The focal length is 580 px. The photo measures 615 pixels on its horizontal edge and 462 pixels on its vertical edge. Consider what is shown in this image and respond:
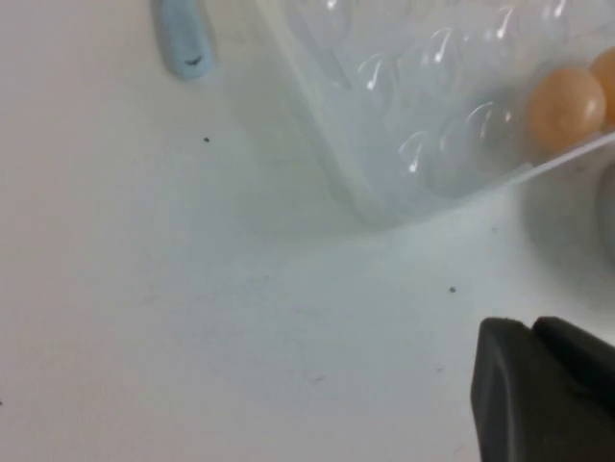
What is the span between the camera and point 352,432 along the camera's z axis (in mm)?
317

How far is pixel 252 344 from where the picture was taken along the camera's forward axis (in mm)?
321

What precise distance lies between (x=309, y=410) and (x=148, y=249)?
0.125 meters

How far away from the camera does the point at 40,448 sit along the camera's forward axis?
29.7 centimetres

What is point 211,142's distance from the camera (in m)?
0.346

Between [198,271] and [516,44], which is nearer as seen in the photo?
[198,271]

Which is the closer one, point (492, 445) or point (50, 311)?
point (492, 445)

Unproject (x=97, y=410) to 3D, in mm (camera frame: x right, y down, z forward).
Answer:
(-109, 90, 304)

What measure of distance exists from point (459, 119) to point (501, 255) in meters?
0.086

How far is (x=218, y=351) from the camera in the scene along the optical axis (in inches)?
12.51

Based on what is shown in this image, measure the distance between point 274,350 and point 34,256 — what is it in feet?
0.456

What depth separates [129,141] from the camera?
34.0cm

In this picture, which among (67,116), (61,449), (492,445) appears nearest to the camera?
(492,445)

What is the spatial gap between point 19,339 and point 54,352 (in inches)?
0.75

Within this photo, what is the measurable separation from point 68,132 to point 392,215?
19.3 centimetres

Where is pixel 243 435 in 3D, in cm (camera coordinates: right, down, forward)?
(-3.5, 10.5, 31.0)

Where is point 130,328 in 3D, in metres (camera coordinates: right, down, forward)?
(-0.096, 0.049, 0.315)

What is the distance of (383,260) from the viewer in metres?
0.342

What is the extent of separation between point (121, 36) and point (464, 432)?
30.6cm

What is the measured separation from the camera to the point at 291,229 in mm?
339

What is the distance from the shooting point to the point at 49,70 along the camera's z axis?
13.56 inches

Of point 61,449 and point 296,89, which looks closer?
point 61,449

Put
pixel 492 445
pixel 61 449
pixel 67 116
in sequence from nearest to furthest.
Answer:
pixel 492 445, pixel 61 449, pixel 67 116
